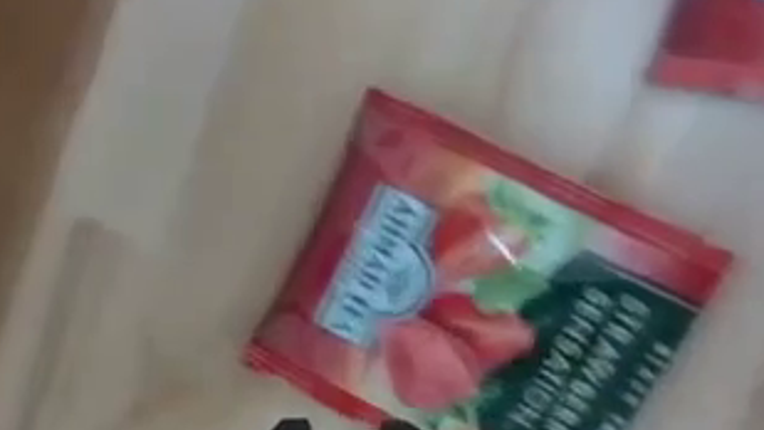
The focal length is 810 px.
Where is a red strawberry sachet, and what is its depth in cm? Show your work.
Location: (490, 302)
Endpoints: (315, 230), (651, 387)
Span in the image = sqrt((651 - 315)^2 + (387 - 230)^2) = 371 px
Real span ≈ 7.3 cm
Distance = focal length * real span / span in the image = 810 * 7.3 / 371 = 15.9 cm
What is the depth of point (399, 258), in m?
0.16
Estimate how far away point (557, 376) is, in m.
0.16
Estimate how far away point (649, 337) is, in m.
0.15
